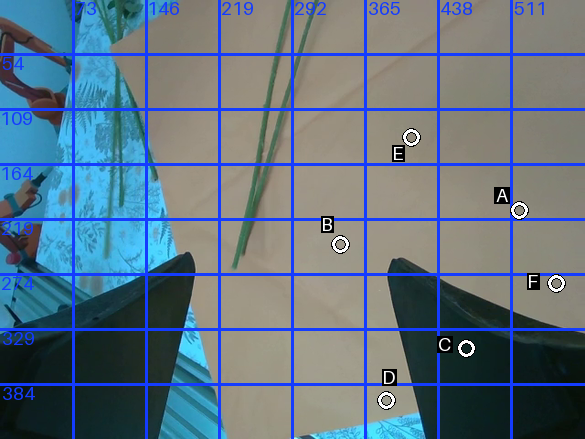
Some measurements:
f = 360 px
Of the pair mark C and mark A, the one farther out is mark A.
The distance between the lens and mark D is thirty centimetres.
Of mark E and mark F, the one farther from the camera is mark E.
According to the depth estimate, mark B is thirty-four centimetres from the camera.
